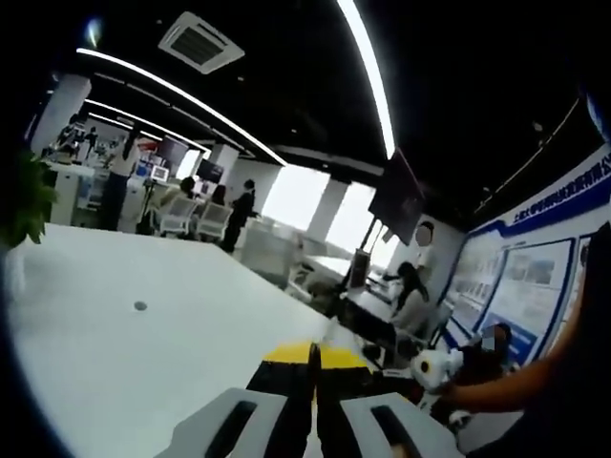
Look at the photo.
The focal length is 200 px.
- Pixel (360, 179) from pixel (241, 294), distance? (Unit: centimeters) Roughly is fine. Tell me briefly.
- The estimated distance from pixel (241, 294) to pixel (360, 179) is 487 cm.
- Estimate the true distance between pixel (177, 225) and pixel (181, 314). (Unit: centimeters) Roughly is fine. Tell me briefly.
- The distance of pixel (177, 225) from pixel (181, 314) is about 246 cm.
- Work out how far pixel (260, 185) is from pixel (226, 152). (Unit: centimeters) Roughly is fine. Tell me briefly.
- The Euclidean distance from pixel (260, 185) to pixel (226, 152) measures 163 cm.
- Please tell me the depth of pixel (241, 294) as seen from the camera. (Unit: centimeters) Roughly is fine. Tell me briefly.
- Measured from the camera, pixel (241, 294) is 76 cm away.
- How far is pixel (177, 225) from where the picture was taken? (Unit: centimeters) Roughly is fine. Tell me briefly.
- Pixel (177, 225) is at a depth of 231 cm.
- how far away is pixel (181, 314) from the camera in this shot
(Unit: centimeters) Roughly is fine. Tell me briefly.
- The image puts pixel (181, 314) at a depth of 45 cm.
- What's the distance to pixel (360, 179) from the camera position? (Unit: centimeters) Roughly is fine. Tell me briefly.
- The distance between the lens and pixel (360, 179) is 496 cm.
